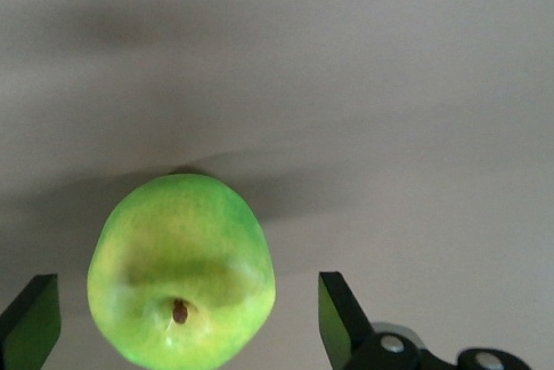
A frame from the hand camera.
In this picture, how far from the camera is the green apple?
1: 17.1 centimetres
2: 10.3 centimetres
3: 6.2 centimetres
1
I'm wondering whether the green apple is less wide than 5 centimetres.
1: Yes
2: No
2
